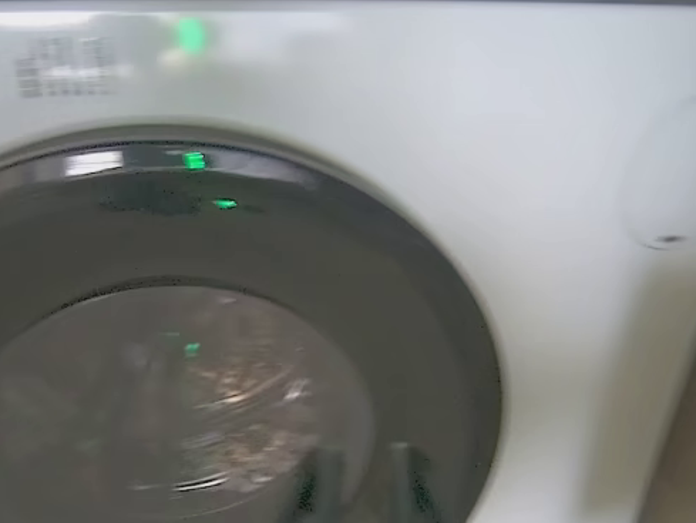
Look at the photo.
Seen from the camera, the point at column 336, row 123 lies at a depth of 17.4 in.
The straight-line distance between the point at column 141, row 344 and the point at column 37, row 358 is 2.6 in.
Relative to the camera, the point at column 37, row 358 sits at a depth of 17.8 in.
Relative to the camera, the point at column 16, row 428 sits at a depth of 18.4 in.
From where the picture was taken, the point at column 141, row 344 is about 18.6 in away.
